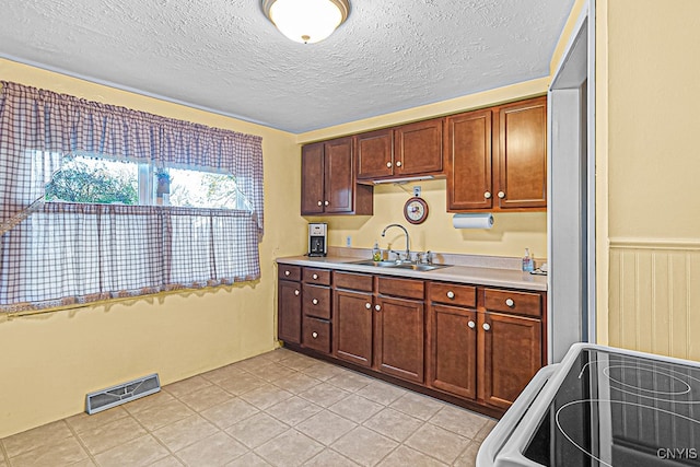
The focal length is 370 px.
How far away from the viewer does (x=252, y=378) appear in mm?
3064

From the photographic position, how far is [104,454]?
204cm

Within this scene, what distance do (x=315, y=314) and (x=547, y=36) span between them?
2690 millimetres

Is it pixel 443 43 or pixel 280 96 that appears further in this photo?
pixel 280 96

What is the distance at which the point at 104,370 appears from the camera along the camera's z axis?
2.63 meters

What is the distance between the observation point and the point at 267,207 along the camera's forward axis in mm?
3711

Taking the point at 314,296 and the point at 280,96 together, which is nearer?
the point at 280,96

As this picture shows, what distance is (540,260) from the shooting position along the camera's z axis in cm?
273

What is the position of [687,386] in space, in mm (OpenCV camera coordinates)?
(842, 382, 923)

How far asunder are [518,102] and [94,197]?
119 inches

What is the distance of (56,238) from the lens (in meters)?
2.36

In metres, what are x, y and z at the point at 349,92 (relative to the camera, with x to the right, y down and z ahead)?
(0.00, -1.06, 2.79)

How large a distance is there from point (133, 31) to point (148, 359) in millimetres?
2271

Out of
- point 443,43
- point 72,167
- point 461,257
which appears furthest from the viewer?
point 461,257

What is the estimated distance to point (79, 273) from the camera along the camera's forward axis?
97.3 inches

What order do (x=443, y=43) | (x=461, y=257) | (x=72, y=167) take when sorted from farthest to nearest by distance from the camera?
(x=461, y=257) → (x=72, y=167) → (x=443, y=43)

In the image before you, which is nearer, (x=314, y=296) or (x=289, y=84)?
(x=289, y=84)

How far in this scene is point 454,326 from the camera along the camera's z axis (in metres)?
2.57

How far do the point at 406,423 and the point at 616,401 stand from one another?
1.77m

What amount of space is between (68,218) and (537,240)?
326 centimetres

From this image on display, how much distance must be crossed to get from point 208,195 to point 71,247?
1079 millimetres

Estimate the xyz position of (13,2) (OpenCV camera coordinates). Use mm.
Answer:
(-1535, -1054, 1688)

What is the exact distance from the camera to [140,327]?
9.25 ft
